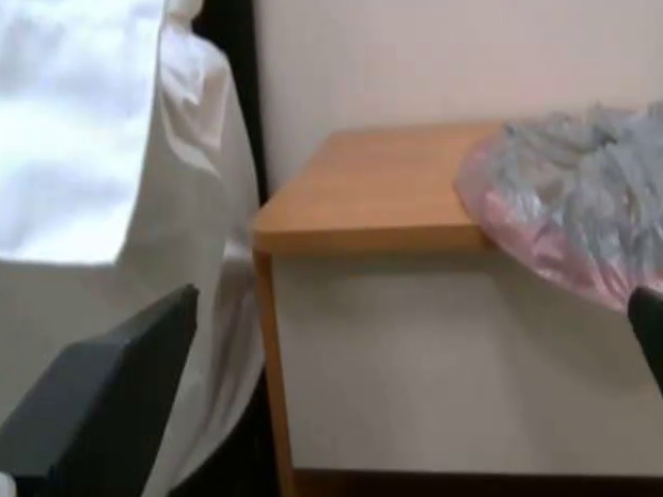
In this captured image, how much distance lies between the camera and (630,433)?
366 millimetres

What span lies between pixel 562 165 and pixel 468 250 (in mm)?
74

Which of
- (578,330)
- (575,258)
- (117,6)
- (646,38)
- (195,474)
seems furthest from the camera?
(646,38)

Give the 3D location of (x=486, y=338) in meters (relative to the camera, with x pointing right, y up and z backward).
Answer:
(0.113, -0.049, -0.371)

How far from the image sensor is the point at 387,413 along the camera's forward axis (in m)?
0.41

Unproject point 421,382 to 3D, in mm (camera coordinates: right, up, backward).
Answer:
(69, -77, -391)

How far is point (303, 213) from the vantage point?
402 millimetres

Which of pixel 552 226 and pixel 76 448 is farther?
pixel 552 226

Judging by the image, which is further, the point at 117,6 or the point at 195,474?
the point at 195,474

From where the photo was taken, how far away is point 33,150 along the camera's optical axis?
11.8 cm

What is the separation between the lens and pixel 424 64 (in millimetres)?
658

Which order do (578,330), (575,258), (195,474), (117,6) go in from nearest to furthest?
(117,6)
(575,258)
(578,330)
(195,474)

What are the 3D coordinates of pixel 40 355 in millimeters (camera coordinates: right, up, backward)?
(-115, -32, -211)

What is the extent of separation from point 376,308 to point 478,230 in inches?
3.48

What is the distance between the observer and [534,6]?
2.017 feet

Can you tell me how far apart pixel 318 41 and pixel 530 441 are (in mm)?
457

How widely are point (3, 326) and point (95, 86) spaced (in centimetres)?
11.0

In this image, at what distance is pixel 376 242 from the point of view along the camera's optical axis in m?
0.36

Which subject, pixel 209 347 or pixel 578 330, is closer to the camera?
pixel 578 330

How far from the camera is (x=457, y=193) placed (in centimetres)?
39.8

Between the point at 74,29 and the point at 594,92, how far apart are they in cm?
63.3

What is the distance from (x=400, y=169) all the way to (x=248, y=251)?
0.568 feet

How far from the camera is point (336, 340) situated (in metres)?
0.40
